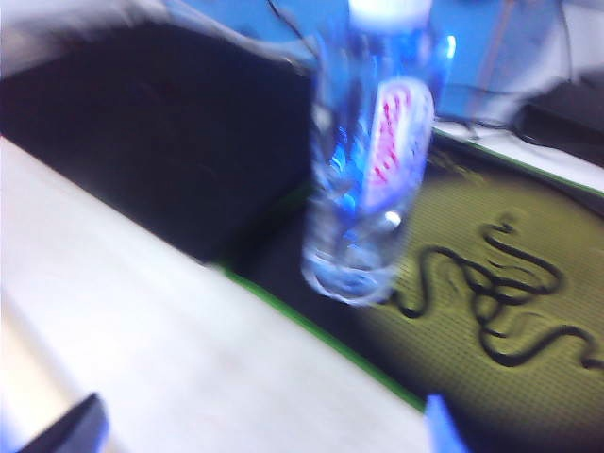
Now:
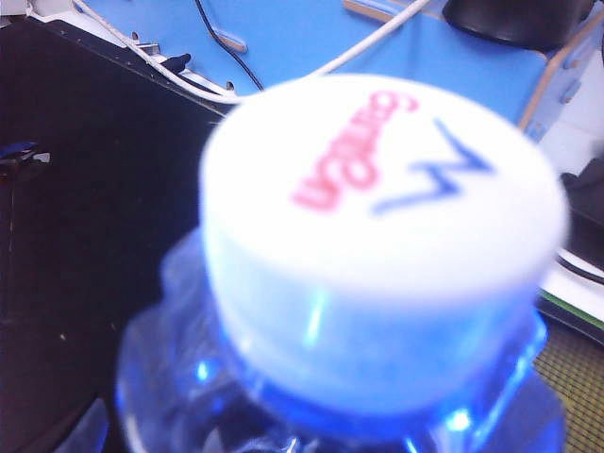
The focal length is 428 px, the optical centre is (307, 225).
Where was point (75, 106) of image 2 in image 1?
[179, 62]
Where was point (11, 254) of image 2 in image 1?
[162, 140]
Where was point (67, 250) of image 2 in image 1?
[196, 137]
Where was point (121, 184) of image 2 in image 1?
[221, 104]
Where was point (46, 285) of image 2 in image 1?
[188, 154]
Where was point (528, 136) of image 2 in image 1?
[499, 58]
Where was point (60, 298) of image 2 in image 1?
[198, 160]
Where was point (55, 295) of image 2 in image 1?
[194, 158]
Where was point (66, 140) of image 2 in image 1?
[179, 81]
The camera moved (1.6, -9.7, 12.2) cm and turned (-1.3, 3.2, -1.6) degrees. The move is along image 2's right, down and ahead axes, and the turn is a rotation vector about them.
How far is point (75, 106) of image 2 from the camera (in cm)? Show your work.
In image 1: (179, 62)
Lens distortion: small
Without the rotation = (179, 62) rotated by (1.3, -3.2, 1.6) degrees = (156, 44)
Parallax in x = 156 − 75 = 81 px
Pixels from centre = 156 − 307 = -151 px
Depth = (focal length × move right − pixels from centre × move ahead) / parallax = (428 × 1.6 − (-151) × 12.2) / 81 = (684.8 − (-1842.2)) / 81 = 2527 / 81 = 31.2 cm
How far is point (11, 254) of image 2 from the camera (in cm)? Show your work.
In image 1: (162, 140)
Lens distortion: small
Without the rotation = (162, 140) rotated by (1.3, -3.2, 1.6) degrees = (137, 124)
Parallax in y = 124 − 254 = -130 px
Pixels from centre = 124 − 225 = -101 px
Depth = (focal length × move down − pixels from centre × move ahead) / parallax = (428 × (-9.7) − (-101) × 12.2) / (-130) = (-4151.6 − (-1232.2)) / (-130) = -2919.4 / (-130) = 22.5 cm
